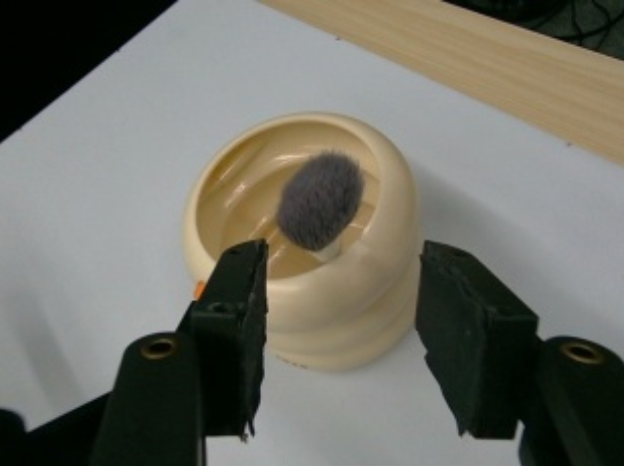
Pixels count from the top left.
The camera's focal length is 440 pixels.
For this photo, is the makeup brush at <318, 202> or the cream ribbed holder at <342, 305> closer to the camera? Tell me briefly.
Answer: The closer one is the makeup brush.
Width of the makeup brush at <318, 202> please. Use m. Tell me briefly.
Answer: 0.027 metres
